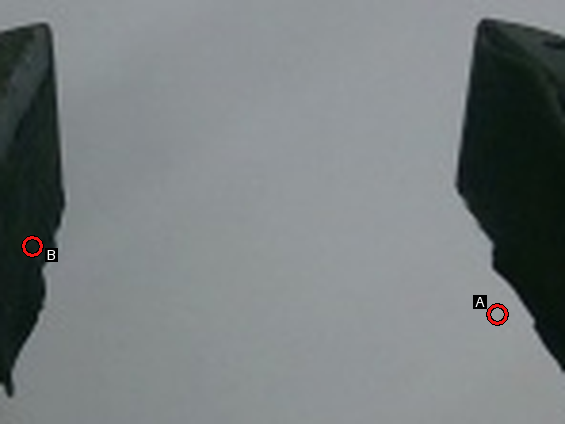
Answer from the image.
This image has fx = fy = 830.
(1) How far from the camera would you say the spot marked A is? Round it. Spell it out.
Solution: twenty-eight centimetres
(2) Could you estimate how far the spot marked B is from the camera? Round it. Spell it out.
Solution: nine centimetres
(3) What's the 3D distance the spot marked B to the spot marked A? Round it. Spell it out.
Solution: twenty-one centimetres
